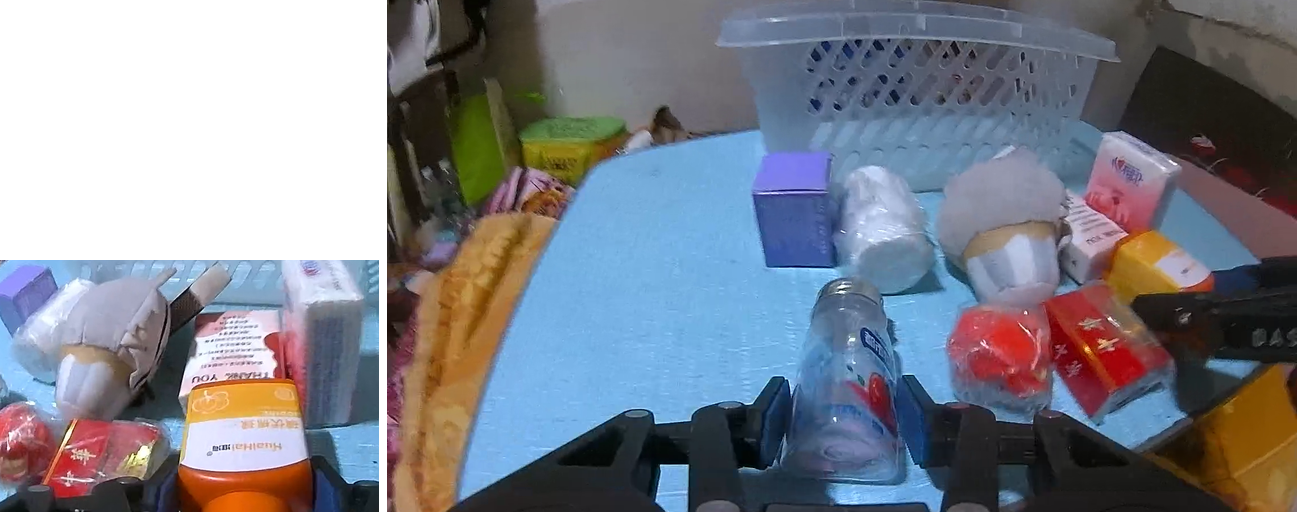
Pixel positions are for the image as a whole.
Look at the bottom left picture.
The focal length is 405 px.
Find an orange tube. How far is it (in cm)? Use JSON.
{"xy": [243, 457], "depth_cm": 12.9}
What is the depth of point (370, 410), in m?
0.201
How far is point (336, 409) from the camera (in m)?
0.186
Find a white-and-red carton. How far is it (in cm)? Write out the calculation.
Position in the image: (231, 342)
Edges: (189, 357), (276, 357)
Apparent size = 276 − 189 = 87 px
True size ≈ 4.4 cm
Distance from the camera = focal length × true size / apparent size = 405 × 4.4 / 87 = 20.5 cm
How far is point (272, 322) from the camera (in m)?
0.221
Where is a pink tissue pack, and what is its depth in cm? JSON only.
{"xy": [323, 331], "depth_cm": 15.9}
